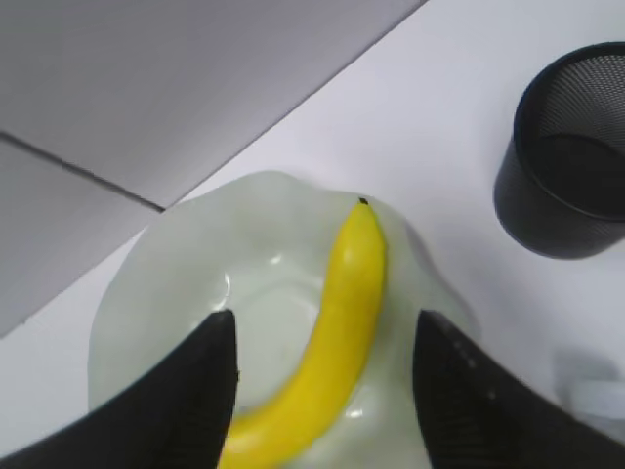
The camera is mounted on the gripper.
In this image, the plate at (167,294) is behind the point at (338,390) by roughly 4.9 centimeters.
The distance from the camera to the point at (87,116) comes out to 25.3 centimeters.
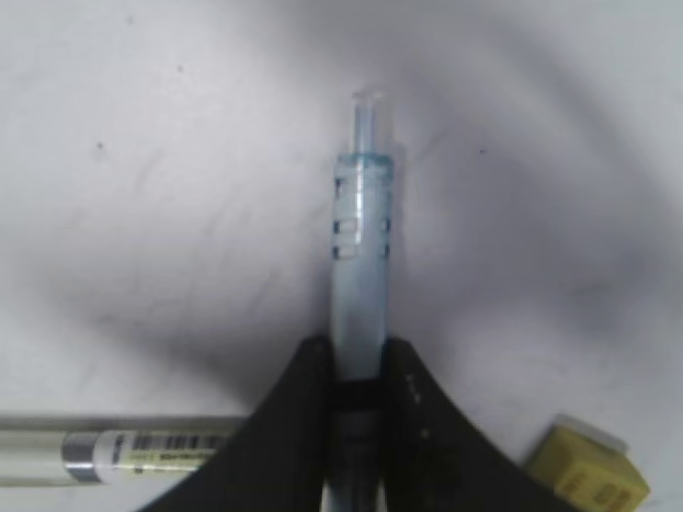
The distance from the camera to the pale blue pen at (362,245) comes out to 10.4 centimeters.
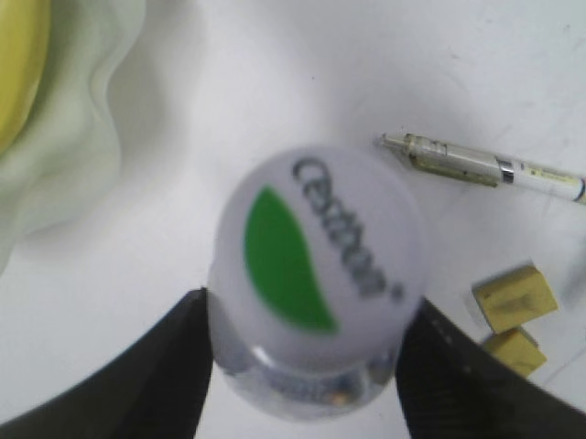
The distance from the camera to the point at (382,398) comes out to 24.2 centimeters.
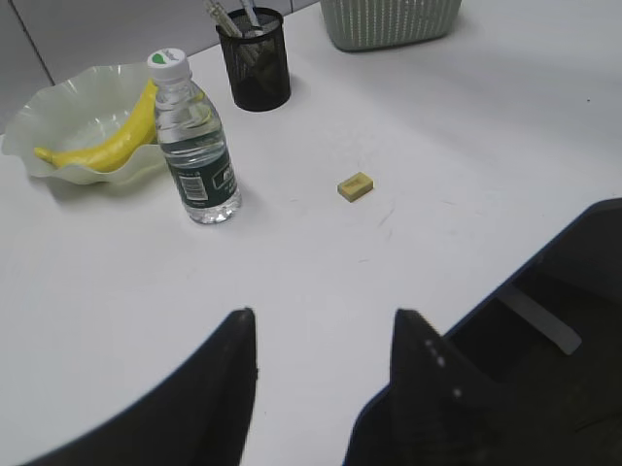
The distance from the camera to the eraser at (354,184) comes out to 49.4 centimeters.
